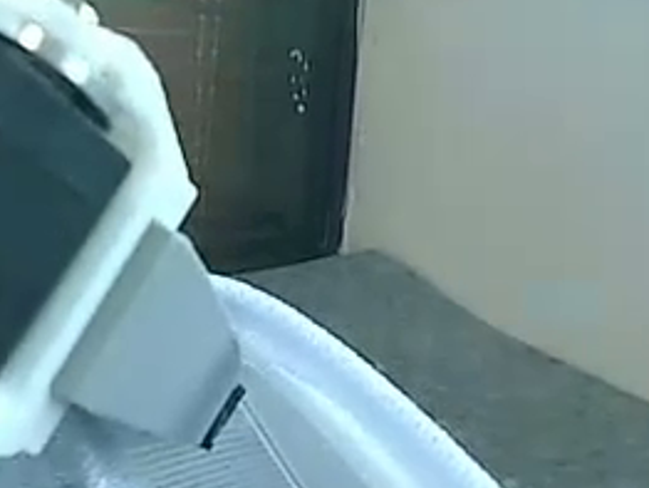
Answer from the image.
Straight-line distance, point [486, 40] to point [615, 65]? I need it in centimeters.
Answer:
The distance from point [486, 40] to point [615, 65] is 9.8 cm.
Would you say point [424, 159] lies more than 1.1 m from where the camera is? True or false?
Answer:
False
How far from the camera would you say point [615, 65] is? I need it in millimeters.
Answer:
From the viewpoint of this photo, point [615, 65] is 584 mm away.
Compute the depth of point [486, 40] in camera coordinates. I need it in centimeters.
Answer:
Point [486, 40] sits 66.0 cm from the camera.
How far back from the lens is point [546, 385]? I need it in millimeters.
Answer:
The distance between the lens and point [546, 385] is 575 mm.
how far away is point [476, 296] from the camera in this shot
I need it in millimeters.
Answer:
Measured from the camera, point [476, 296] is 686 mm away.
